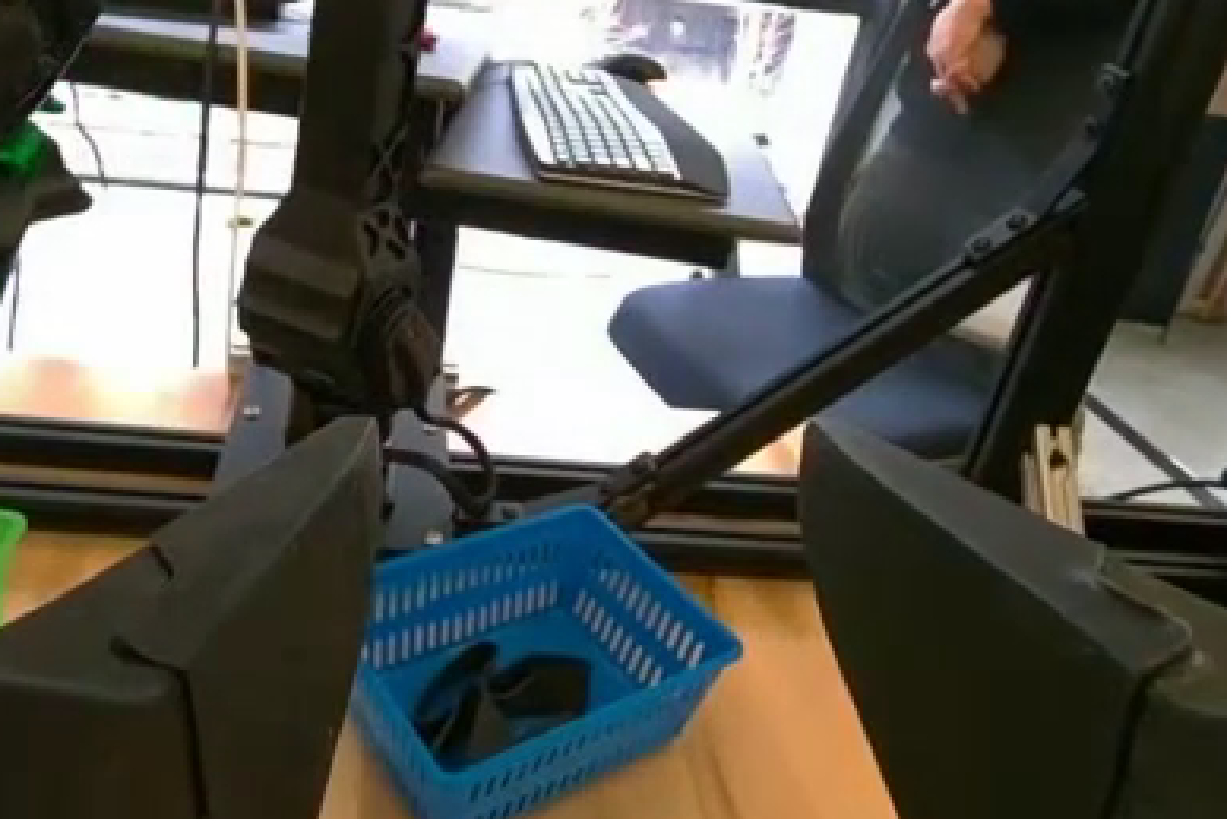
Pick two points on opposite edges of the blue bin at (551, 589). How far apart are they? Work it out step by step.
Actual size ≈ 15.2 cm
Edge pixels: (365, 732), (672, 582)
Apparent size = √((672 - 365)² + (732 - 582)²) = 342 px
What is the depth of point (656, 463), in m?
0.542
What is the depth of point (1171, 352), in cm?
314.6
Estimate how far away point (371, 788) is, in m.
0.409
